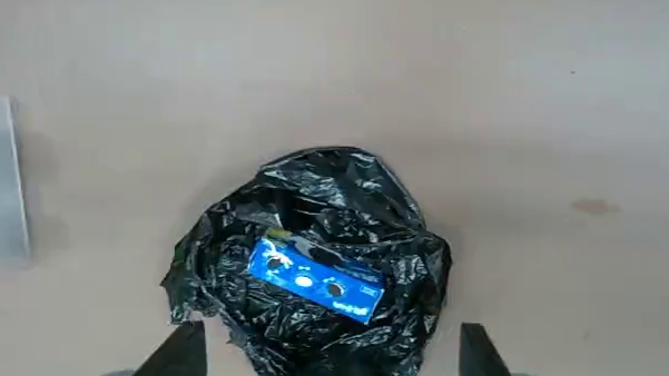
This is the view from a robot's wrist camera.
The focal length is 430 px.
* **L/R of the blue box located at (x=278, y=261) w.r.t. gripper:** Left.
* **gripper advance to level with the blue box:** 0.393 meters.
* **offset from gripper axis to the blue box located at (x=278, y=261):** Left 0.101 meters; down 0.094 meters.
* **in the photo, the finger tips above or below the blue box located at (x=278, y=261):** Below.
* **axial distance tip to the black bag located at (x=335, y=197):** 0.351 meters.
